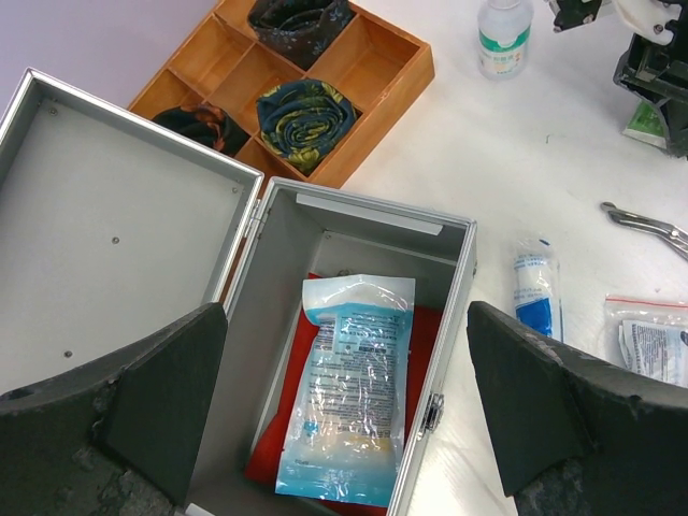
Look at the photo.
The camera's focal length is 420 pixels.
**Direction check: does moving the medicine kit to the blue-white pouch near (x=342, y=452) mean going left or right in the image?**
Right

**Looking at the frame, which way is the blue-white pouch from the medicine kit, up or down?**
Down

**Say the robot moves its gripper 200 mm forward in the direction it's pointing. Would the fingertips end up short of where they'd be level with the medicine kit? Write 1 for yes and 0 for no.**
0

